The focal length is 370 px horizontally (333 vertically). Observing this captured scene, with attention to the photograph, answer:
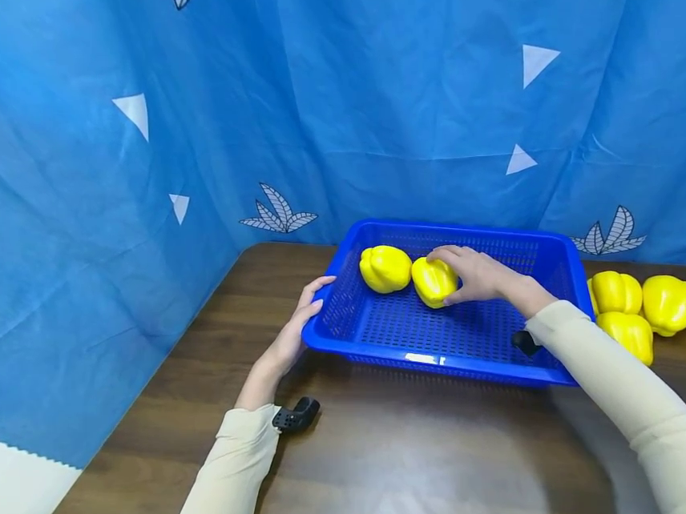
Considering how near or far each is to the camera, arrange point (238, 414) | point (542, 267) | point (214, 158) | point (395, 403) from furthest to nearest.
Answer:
point (214, 158), point (542, 267), point (395, 403), point (238, 414)

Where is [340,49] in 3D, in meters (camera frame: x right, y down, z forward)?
(-0.002, -0.278, 0.447)

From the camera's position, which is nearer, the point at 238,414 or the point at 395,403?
the point at 238,414

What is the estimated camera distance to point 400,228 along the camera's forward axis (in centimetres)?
63.4

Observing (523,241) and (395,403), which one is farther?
(523,241)

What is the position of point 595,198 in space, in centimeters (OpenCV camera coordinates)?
(38.2, -9.8, 50.5)

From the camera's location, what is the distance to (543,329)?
0.372 metres

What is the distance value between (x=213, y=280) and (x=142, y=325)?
14.4 centimetres

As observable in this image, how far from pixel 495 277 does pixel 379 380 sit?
0.222 metres

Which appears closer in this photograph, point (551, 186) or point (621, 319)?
point (621, 319)

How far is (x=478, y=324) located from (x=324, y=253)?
1.109ft

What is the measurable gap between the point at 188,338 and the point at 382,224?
36.1cm

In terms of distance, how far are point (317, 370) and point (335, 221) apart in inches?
12.04

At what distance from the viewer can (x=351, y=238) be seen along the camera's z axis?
1.926 feet

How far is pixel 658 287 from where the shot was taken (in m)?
0.464

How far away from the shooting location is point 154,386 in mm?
569

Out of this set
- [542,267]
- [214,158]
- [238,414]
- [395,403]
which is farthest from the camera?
[214,158]

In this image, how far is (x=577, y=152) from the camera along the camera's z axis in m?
0.485

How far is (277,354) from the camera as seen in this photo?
0.462 meters

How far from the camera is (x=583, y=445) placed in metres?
0.391

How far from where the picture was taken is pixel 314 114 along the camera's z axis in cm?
52.8

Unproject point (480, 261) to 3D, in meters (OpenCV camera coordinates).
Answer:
(0.186, 0.007, 0.480)

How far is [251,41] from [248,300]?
422 millimetres
